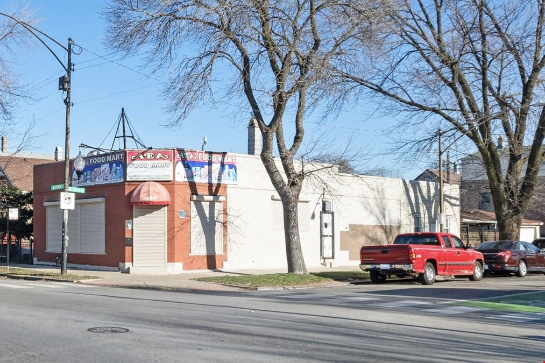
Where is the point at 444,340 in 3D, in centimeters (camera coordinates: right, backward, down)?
(279, -977, 258)

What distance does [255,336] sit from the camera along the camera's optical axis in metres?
9.68

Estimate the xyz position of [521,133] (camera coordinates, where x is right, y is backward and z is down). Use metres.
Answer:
(11.62, -28.17, -2.24)

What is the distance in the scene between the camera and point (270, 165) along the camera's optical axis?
22078 millimetres

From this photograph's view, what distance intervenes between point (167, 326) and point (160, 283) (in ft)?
33.8

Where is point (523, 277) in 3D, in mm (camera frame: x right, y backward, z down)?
(11083, -26641, 4233)

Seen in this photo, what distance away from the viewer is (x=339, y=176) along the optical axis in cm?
3097

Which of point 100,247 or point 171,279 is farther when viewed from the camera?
point 100,247

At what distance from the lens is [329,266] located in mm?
30312

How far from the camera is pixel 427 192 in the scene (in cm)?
3722

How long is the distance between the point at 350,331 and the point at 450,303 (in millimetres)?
5937

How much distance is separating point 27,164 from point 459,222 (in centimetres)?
3578

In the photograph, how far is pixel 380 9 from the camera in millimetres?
22078

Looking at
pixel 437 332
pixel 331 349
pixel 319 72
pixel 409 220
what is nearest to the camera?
pixel 331 349

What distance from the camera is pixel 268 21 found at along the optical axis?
21.2 meters

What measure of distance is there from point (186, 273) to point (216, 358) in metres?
16.9

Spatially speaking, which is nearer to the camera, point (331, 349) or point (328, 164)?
point (331, 349)

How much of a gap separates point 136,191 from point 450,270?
1263 centimetres

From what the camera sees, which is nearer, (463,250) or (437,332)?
(437,332)

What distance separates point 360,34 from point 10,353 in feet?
56.0

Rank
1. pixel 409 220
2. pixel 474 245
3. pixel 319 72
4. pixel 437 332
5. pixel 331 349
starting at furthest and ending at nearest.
pixel 474 245 → pixel 409 220 → pixel 319 72 → pixel 437 332 → pixel 331 349

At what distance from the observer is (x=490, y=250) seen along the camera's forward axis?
26391mm

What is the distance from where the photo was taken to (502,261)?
84.7ft
